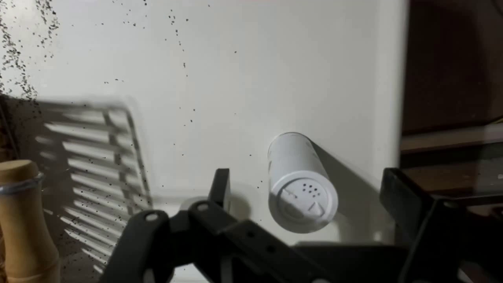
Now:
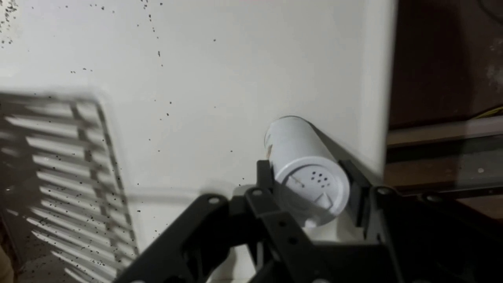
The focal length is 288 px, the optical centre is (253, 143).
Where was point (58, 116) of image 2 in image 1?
[92, 122]
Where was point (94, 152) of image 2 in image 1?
[123, 155]
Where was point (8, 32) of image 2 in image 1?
[50, 47]
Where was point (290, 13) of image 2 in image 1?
[306, 26]
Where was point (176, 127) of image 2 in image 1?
[199, 133]
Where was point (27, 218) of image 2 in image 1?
[61, 217]
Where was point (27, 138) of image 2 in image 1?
[64, 143]
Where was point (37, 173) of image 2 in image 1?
[72, 175]
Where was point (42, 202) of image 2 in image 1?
[75, 202]
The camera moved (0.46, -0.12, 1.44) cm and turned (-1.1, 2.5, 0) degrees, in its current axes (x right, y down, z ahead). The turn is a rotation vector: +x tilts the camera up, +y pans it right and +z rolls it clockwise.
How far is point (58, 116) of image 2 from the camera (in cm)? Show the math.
In image 1: (92, 122)
Lens distortion: small
With the camera's turn undone = (92, 122) rotated by (1.1, -2.5, 0) degrees = (75, 116)
Shift in x = 75 - 58 = 17 px
Pixels from centre = 75 - 253 = -178 px
Depth = (focal length * move right - pixels from centre * move ahead) / shift = (288 * 0.46 - (-178) * 1.44) / 17 = (132.48 - (-256.32)) / 17 = 388.8 / 17 = 22.9 cm
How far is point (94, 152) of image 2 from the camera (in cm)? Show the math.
In image 1: (123, 155)
Lens distortion: small
With the camera's turn undone = (123, 155) rotated by (1.1, -2.5, 0) degrees = (108, 150)
Shift in x = 108 - 94 = 14 px
Pixels from centre = 108 - 253 = -145 px
Depth = (focal length * move right - pixels from centre * move ahead) / shift = (288 * 0.46 - (-145) * 1.44) / 14 = (132.48 - (-208.8)) / 14 = 341.28 / 14 = 24.4 cm
